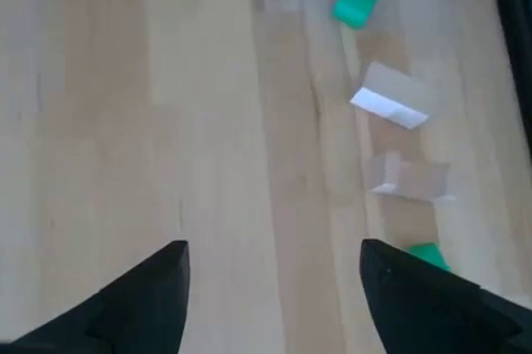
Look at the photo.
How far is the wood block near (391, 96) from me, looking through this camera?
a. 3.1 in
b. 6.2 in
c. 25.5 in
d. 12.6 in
d
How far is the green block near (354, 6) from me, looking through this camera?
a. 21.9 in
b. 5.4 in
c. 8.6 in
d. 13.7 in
d
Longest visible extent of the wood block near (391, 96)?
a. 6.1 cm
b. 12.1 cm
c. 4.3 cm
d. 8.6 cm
a
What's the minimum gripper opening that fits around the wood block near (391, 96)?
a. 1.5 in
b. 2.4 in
a
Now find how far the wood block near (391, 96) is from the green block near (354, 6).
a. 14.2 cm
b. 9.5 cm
b
